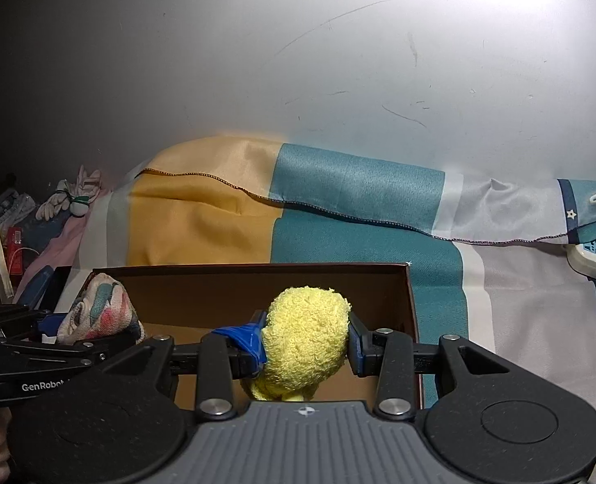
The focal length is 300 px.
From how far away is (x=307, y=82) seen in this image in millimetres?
366

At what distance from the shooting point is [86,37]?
357mm

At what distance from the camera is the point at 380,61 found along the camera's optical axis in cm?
32.0

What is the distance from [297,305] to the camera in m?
0.127

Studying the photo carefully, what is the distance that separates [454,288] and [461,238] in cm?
8.6

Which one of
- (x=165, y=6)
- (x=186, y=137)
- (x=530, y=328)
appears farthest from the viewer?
(x=186, y=137)

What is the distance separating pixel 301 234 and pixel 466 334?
0.745 feet

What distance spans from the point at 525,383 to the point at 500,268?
318 millimetres

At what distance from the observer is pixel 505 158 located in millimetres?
347

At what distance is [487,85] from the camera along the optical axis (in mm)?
292

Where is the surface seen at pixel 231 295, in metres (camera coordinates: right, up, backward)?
(-0.063, -0.049, -0.280)

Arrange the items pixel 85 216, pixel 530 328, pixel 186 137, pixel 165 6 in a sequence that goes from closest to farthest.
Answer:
pixel 530 328 < pixel 165 6 < pixel 186 137 < pixel 85 216

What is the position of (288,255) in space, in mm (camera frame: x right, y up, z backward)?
(-11, -16, -371)

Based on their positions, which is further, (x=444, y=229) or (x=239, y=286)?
(x=444, y=229)

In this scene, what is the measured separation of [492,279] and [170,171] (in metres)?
0.458

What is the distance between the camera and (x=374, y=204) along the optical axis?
1.276ft

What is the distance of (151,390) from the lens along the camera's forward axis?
5.8 cm

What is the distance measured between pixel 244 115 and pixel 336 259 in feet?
0.826

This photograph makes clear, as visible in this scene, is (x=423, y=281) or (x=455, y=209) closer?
(x=423, y=281)

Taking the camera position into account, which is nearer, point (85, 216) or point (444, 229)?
point (444, 229)

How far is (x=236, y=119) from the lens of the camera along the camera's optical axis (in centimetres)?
43.2

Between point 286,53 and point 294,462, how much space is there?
16.17 inches

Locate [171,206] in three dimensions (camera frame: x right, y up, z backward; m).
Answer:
(-0.187, 0.052, -0.424)
